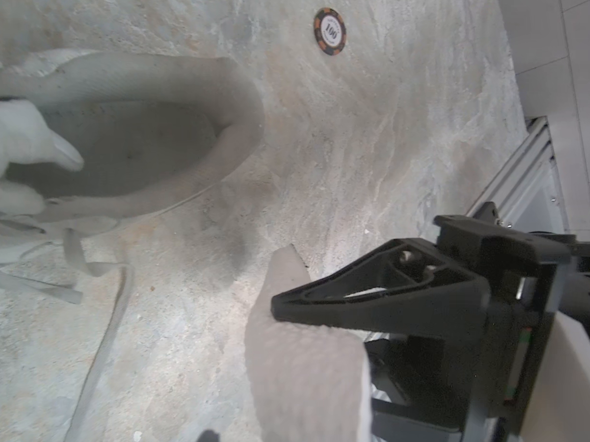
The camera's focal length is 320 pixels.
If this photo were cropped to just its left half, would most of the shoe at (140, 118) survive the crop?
yes
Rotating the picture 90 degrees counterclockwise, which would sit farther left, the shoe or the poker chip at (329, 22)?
the poker chip
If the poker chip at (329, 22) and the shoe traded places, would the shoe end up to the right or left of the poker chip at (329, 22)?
right
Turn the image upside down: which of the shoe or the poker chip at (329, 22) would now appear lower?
the poker chip
